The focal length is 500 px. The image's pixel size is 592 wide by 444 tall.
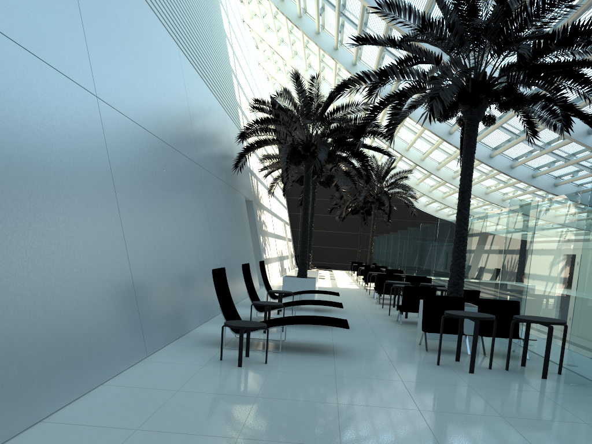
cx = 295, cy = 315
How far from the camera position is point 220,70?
53.3 feet

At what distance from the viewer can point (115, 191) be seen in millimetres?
6334

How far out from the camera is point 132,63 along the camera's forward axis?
25.2ft

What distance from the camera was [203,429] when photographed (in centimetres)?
415

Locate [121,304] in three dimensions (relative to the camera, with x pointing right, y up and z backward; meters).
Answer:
(-2.08, 0.13, -6.00)

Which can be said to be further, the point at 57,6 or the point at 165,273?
the point at 165,273

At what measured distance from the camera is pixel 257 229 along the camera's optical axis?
19503 mm

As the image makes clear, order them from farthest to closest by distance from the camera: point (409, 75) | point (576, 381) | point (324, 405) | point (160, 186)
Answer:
point (409, 75)
point (160, 186)
point (576, 381)
point (324, 405)

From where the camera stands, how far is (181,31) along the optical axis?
37.4ft

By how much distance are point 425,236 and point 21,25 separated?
1463cm

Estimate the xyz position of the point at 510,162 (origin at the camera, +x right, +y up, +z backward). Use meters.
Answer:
(8.72, 6.24, -20.47)

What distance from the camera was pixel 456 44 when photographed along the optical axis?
8444mm

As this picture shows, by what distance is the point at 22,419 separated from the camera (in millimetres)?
3878

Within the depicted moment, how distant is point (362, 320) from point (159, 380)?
21.9ft

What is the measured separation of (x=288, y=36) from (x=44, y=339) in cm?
2340

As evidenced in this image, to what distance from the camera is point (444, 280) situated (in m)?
14.9

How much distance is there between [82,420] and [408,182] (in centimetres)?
3123

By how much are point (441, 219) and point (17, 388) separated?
1296 centimetres

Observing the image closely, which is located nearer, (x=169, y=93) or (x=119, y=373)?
(x=119, y=373)

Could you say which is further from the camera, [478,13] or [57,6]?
[478,13]

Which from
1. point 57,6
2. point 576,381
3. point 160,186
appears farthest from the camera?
point 160,186

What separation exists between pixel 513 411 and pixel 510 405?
0.70 ft

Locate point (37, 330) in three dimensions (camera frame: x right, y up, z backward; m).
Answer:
(-2.18, -0.12, -4.25)
